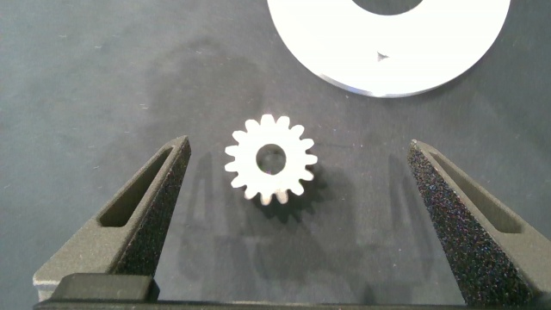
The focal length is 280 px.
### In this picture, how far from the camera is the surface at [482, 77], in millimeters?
about 160 mm

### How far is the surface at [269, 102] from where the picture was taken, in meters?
about 0.160 m

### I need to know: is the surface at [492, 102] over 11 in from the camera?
nope

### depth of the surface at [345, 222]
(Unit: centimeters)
about 15.3 cm

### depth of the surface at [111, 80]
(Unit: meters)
about 0.162 m

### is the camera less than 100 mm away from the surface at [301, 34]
nope

